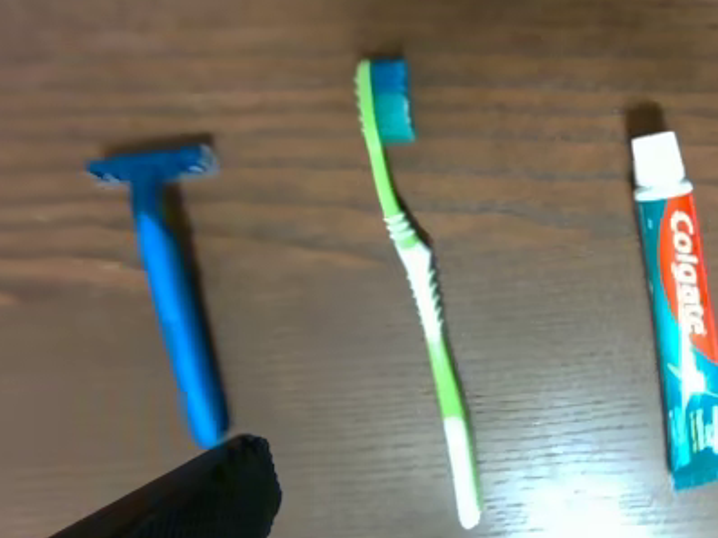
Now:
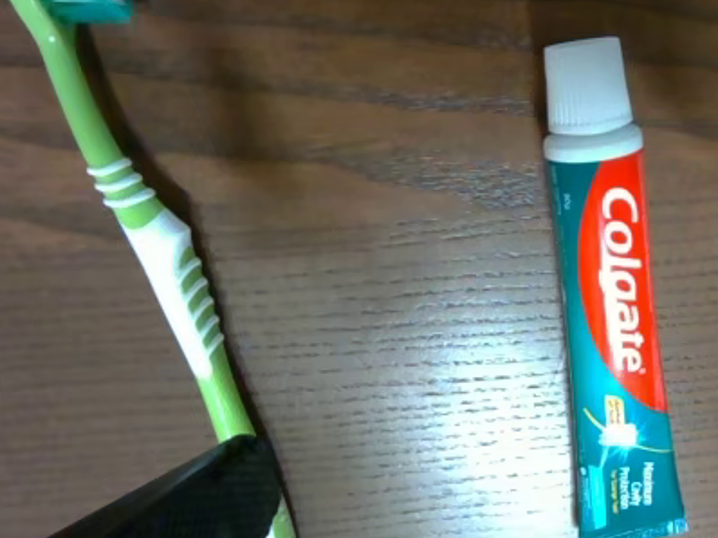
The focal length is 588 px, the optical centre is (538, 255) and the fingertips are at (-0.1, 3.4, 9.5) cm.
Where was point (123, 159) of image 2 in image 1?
[401, 213]
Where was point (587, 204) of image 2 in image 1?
[662, 223]
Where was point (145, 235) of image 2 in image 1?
[411, 253]
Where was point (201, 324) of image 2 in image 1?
[435, 308]
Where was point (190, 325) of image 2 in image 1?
[430, 308]
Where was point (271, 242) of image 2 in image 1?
[472, 261]
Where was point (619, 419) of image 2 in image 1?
[691, 368]
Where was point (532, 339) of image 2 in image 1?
[629, 322]
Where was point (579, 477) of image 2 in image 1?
[668, 419]
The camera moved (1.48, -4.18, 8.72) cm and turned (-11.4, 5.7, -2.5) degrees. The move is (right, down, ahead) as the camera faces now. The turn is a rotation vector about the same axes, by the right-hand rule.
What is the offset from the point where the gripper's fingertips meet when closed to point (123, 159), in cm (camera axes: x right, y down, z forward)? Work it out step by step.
Same point in image 1: (401, 213)
Lens distortion: small
Corrected for the turn = (401, 213) rotated by (11.4, -5.7, 2.5) degrees = (336, 81)
Disparity in x = 336 - 123 = 213 px
Pixels from centre = 336 - 538 = -202 px
Depth = (focal length × move right - pixels from centre × move ahead) / disparity = (588 × 1.48 - (-202) × 8.72) / 213 = (870.24 - (-1761.44)) / 213 = 2631.68 / 213 = 12.4 cm
Right of the camera = (x - centre x) × depth / focal length = (123 - 538) × 12.4 / 588 = -8.8 cm
Down from the camera = (y - centre y) × depth / focal length = (159 - 255) × 12.4 / 588 = -2.0 cm
Offset = (right, down, depth) - fingertips = (-8.8, -2.0, 12.4) - (-0.1, 3.4, 9.5) = (-8.7, -5.4, 2.9) cm
Would the fingertips close on that exact spot? no
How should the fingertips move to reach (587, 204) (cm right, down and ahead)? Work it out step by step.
Same point in image 1: (662, 223)
Lens distortion: small
Corrected for the turn = (662, 223) rotated by (11.4, -5.7, 2.5) degrees = (608, 109)
Disparity in y = 109 - 204 = -95 px
Pixels from centre = 109 - 255 = -146 px
Depth = (focal length × move down - pixels from centre × move ahead) / disparity = (588 × (-4.18) - (-146) × 8.72) / (-95) = (-2457.84 - (-1273.12)) / (-95) = -1184.72 / (-95) = 12.5 cm
Right of the camera = (x - centre x) × depth / focal length = (587 - 538) × 12.5 / 588 = 1.0 cm
Down from the camera = (y - centre y) × depth / focal length = (204 - 255) × 12.5 / 588 = -1.1 cm
Offset = (right, down, depth) - fingertips = (1.0, -1.1, 12.5) - (-0.1, 3.4, 9.5) = (1.1, -4.5, 3.0) cm
Would the fingertips close on that exact spot? no
